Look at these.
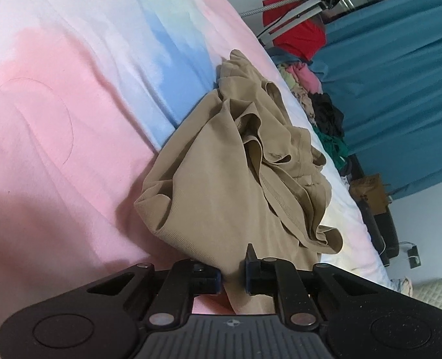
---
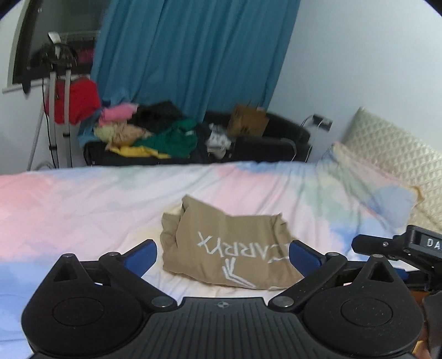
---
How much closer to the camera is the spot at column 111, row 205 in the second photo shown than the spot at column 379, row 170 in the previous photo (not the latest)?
1.22 meters
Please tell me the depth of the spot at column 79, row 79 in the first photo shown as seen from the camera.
approximately 0.15 meters
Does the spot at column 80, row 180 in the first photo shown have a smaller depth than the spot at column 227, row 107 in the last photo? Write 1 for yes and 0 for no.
1
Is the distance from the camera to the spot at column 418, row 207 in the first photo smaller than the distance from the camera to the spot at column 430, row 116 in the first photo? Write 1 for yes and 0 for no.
0
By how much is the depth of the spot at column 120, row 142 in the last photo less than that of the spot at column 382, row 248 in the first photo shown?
0.19 meters
